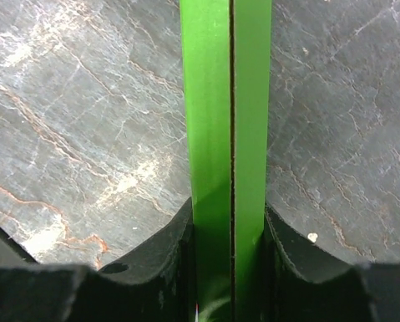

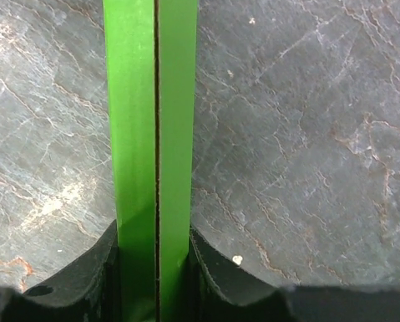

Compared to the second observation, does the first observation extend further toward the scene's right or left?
Left.

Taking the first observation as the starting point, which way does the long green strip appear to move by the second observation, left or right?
Left.

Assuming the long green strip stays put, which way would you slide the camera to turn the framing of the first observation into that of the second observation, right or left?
Right.

